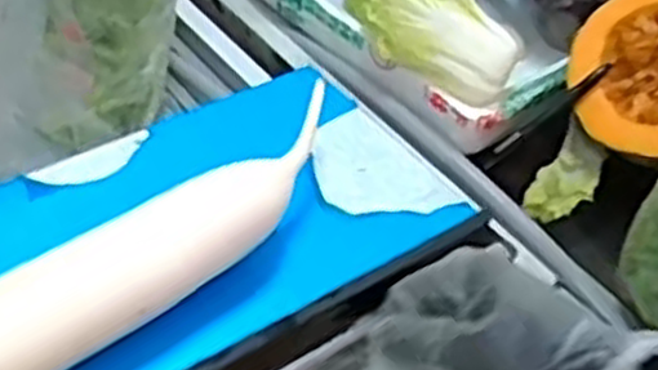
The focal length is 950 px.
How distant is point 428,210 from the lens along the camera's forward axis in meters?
0.59

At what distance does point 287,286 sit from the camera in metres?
0.52

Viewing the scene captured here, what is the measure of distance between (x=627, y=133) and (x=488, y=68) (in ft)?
0.42

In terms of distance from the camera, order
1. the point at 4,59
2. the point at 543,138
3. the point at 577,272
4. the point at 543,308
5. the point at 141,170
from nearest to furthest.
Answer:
the point at 543,308
the point at 141,170
the point at 4,59
the point at 577,272
the point at 543,138

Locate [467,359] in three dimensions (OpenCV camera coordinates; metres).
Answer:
(0.060, 0.075, 0.428)

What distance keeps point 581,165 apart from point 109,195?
475mm

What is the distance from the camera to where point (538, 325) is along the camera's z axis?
17.03 inches

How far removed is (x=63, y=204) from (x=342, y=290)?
0.563ft

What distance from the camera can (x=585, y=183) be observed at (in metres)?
0.86

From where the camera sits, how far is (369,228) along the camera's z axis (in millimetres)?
569

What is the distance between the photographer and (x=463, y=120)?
33.04 inches

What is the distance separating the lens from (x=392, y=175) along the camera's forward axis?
60.4 centimetres

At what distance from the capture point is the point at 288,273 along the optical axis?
52.7 cm

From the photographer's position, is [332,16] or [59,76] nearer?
[59,76]

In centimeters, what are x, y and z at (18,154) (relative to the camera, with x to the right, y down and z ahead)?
(-22.7, -2.2, 68.1)

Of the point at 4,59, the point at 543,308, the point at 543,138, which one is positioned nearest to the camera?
the point at 543,308

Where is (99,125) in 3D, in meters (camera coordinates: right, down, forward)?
(-0.180, -0.046, 0.734)

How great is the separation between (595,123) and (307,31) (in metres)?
0.29

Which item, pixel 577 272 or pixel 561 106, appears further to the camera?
pixel 561 106

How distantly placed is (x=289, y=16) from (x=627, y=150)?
354 mm

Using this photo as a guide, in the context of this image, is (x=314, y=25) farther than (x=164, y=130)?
Yes

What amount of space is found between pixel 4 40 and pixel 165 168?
16.6 centimetres

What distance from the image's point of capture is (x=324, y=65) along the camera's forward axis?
3.041 ft
